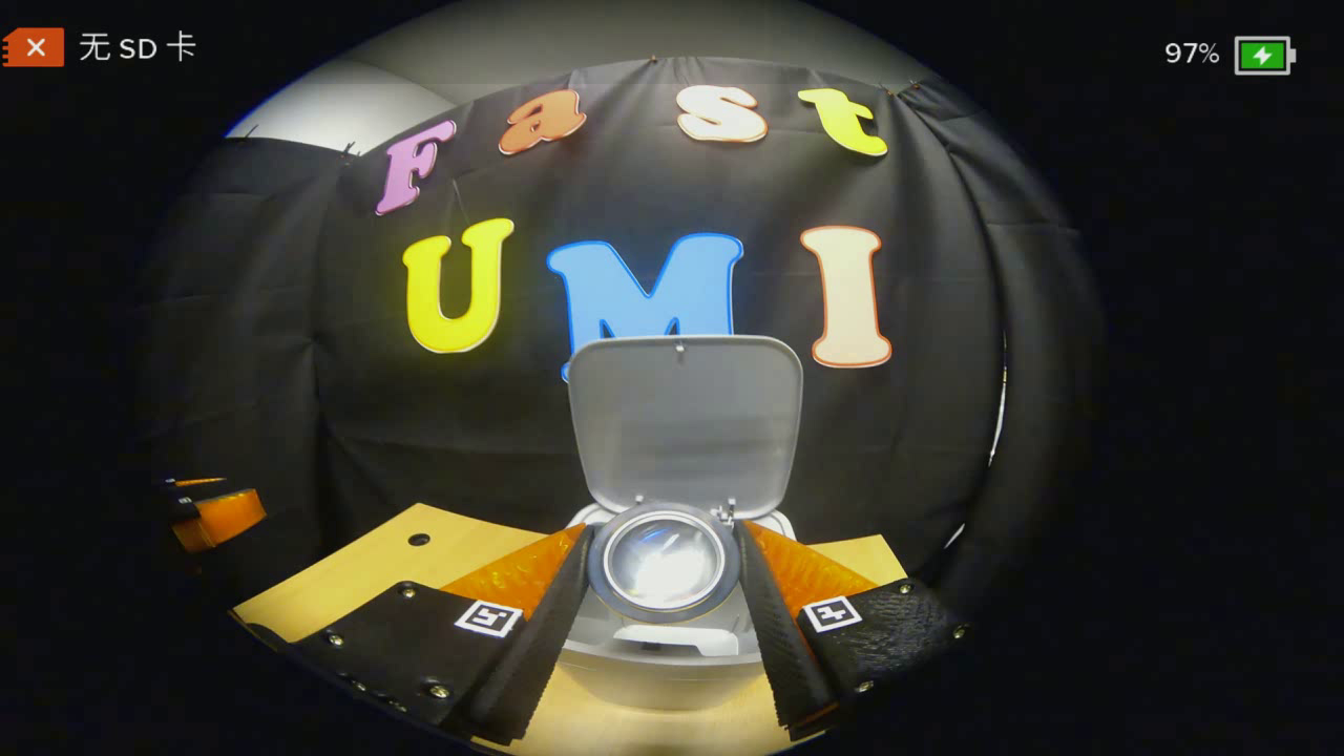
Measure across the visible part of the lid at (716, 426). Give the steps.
Real span ≈ 19.7 cm
Edge pixels: (574, 426), (798, 426)
Apparent span = 798 − 574 = 224 px
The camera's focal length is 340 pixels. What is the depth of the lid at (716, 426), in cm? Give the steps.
Depth = focal length × real span ÷ apparent span = 340 × 19.7 ÷ 224 = 29.9 cm
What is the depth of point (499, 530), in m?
0.601
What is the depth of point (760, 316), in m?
0.539
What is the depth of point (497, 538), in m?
0.572
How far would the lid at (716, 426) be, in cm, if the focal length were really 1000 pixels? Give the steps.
Depth = focal length × real span ÷ apparent span = 1000 × 19.7 ÷ 224 = 87.9 cm
